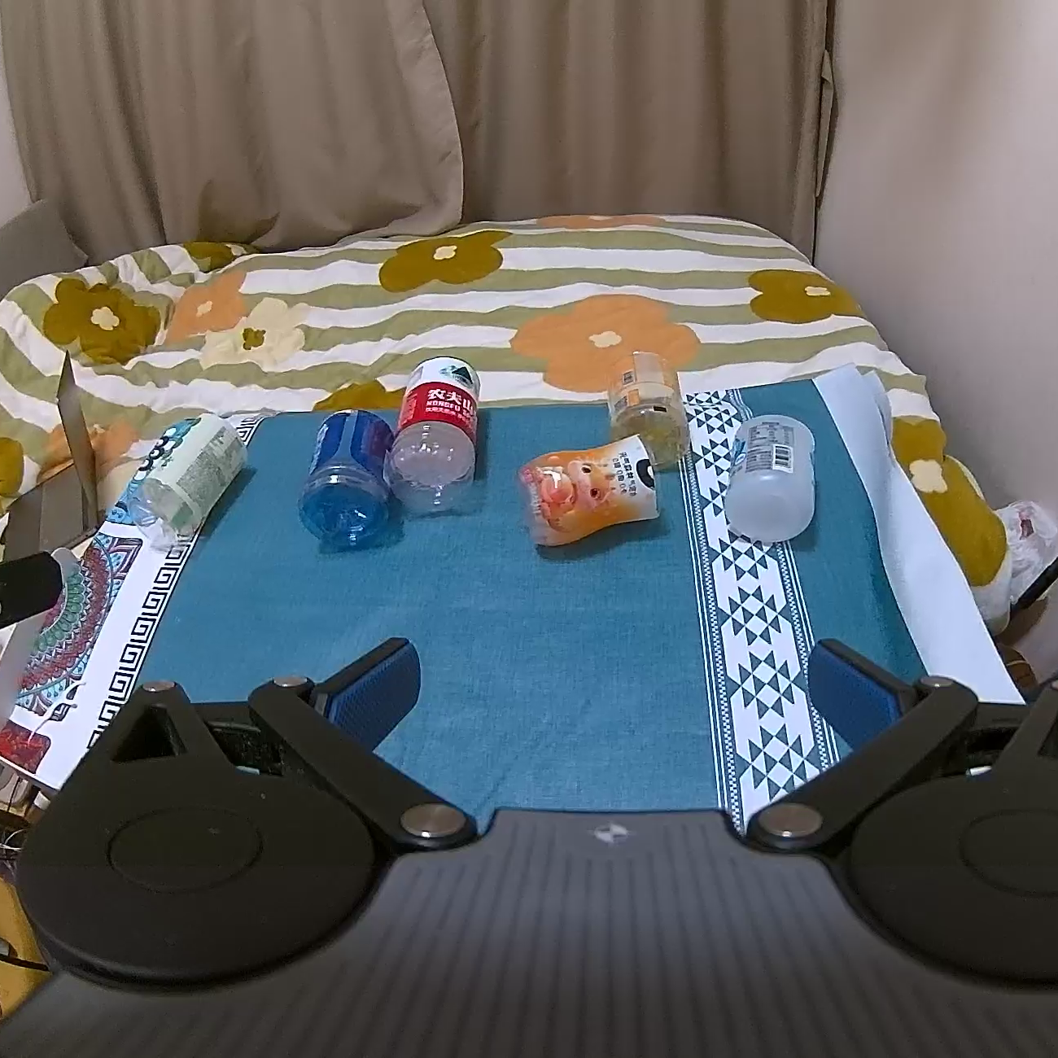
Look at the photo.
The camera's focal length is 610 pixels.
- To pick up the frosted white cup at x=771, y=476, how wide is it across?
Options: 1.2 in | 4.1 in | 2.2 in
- 2.2 in
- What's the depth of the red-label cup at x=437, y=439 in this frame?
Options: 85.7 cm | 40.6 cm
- 40.6 cm
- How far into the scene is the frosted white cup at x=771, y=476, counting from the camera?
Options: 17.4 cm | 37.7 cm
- 37.7 cm
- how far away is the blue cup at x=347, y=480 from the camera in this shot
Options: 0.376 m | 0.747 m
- 0.376 m
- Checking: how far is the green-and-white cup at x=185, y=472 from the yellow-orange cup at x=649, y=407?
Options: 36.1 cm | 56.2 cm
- 36.1 cm
